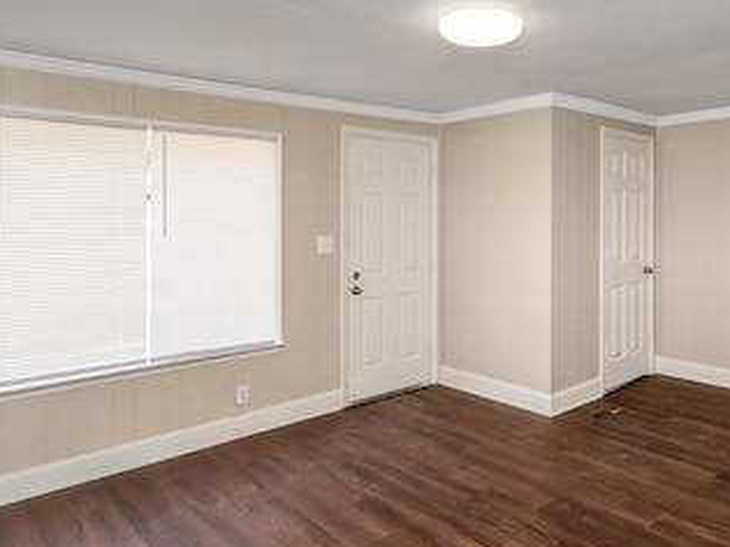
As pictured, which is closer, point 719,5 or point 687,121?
point 719,5

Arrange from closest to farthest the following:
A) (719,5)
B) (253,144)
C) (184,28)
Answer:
1. (719,5)
2. (184,28)
3. (253,144)

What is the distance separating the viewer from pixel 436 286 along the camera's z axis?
519 centimetres

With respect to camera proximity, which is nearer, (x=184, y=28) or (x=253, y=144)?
(x=184, y=28)

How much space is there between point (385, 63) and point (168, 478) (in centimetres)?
266

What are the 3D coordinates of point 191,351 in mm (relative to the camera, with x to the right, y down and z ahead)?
(-1057, 471, 4211)

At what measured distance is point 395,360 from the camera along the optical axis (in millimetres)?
5035

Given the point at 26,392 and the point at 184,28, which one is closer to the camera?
the point at 184,28

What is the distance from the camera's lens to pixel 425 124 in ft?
16.4

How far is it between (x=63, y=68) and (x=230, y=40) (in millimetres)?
1095

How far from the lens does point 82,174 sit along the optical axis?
3732mm

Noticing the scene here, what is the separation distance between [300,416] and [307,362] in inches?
14.7

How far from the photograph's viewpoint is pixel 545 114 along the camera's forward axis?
4126mm

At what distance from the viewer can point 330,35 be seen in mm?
2927

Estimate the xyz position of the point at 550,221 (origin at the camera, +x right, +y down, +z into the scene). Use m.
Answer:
(1.37, -0.38, 4.18)

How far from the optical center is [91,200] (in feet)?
12.4

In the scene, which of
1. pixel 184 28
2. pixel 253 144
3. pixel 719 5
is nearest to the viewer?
pixel 719 5

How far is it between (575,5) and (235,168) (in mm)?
2598

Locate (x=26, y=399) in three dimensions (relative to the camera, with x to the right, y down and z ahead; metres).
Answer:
(-1.74, 0.64, 3.69)

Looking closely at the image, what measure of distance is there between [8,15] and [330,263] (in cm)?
248

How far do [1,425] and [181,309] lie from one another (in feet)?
3.43

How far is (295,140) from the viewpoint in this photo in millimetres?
4420

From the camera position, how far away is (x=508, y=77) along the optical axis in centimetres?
365
